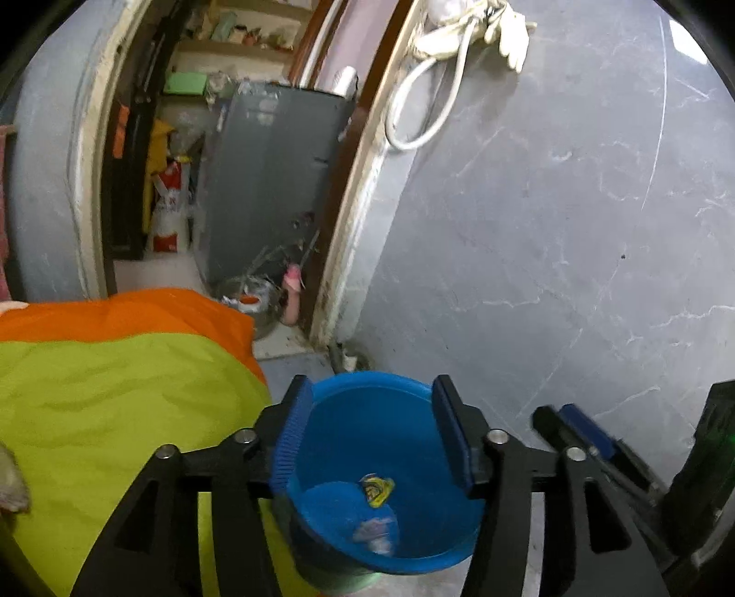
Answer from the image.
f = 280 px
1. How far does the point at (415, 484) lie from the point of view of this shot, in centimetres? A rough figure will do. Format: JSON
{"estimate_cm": 41}
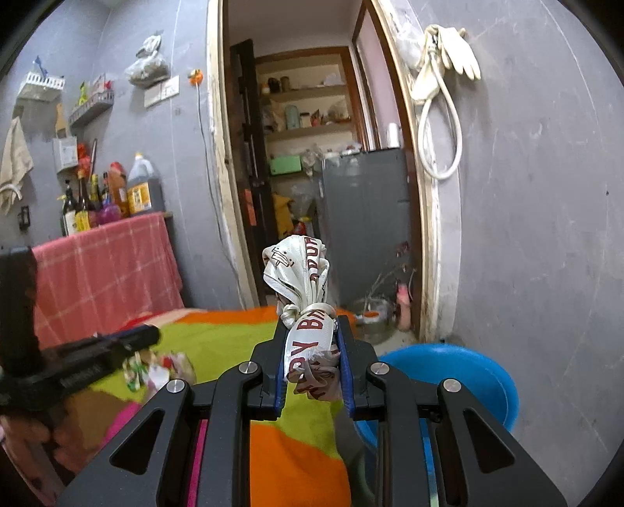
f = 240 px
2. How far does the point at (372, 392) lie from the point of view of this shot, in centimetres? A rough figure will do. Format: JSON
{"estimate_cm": 7}
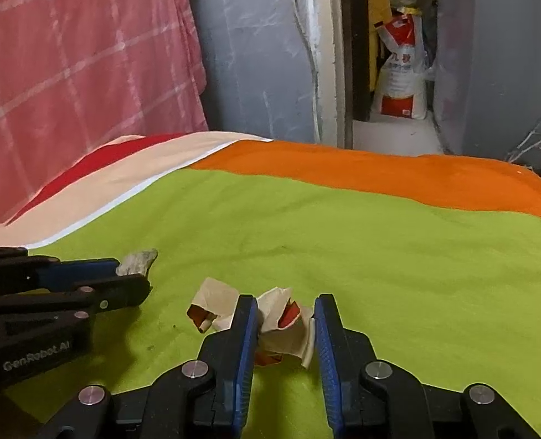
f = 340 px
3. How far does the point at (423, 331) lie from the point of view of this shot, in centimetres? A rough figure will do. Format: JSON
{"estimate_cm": 14}
